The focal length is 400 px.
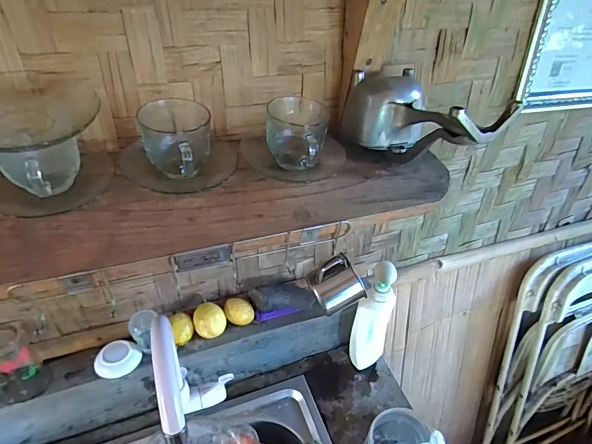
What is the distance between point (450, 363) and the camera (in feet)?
3.579

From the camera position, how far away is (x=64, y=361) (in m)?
0.658

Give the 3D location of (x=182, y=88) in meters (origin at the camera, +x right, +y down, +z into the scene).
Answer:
(-0.145, -0.170, 0.537)

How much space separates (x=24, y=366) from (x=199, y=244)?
1.214 ft

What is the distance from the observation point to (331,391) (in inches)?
29.77

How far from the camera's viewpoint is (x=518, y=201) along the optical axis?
36.58 inches

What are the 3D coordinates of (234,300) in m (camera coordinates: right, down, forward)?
(-0.107, 0.141, 0.711)

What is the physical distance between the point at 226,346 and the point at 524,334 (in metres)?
0.833

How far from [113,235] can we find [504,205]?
0.836 meters

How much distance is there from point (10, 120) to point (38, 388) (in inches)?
16.58

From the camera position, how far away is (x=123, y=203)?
0.468 m

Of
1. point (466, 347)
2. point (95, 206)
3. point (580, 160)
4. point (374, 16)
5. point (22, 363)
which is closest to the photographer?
point (95, 206)

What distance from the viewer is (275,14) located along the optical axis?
541mm

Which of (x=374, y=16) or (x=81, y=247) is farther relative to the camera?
(x=374, y=16)

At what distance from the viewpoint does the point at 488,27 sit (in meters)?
0.671

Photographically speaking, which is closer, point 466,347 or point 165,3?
point 165,3

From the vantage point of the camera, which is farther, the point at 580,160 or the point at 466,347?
the point at 466,347

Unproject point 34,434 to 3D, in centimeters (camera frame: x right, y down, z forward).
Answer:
(-42.2, 34.5, 65.4)

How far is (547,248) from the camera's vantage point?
3.371 feet

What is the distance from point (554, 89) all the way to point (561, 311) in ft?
1.819

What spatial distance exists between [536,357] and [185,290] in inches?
38.54

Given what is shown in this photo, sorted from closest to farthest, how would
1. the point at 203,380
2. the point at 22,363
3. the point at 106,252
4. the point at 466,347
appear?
the point at 106,252 → the point at 22,363 → the point at 203,380 → the point at 466,347

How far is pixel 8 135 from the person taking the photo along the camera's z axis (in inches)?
16.35
